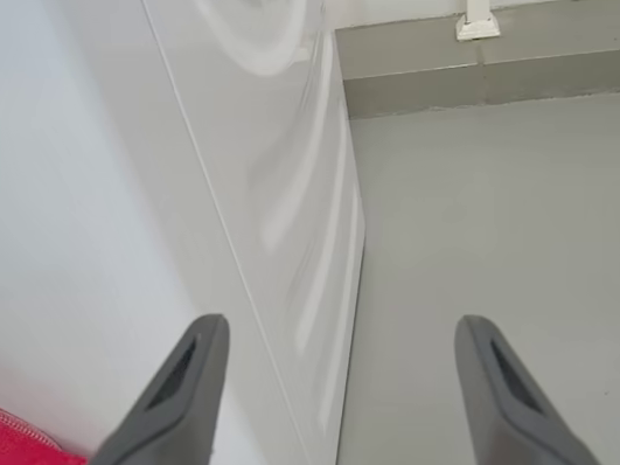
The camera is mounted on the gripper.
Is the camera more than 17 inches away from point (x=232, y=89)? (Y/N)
N
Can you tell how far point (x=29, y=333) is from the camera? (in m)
Approximately 0.27 meters.
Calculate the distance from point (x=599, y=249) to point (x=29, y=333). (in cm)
59 centimeters or so.
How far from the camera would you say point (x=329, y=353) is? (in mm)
491 millimeters.
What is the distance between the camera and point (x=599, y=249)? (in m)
It's roughly 0.64 meters from the lens.
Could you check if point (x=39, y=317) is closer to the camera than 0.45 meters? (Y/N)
Y
